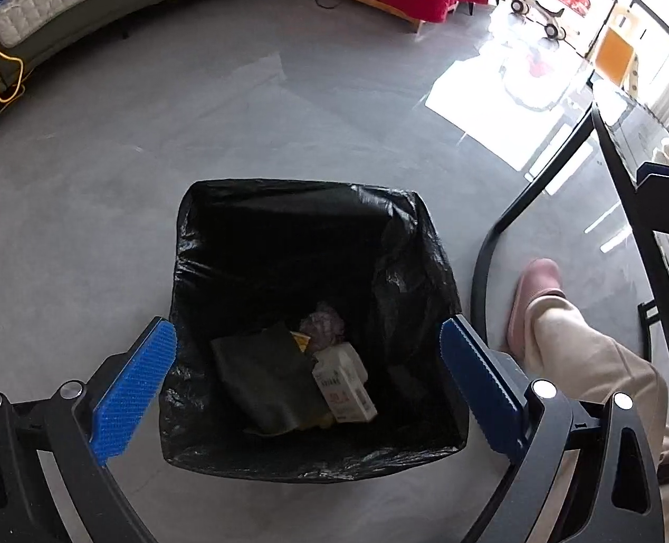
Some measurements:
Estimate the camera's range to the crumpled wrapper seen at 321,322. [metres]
0.488 m
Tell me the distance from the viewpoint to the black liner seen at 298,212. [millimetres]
388 mm
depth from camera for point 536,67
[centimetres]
130.0 cm
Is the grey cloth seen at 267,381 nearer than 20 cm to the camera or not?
no
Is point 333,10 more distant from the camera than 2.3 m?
no
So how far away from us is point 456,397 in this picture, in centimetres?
33.6 cm
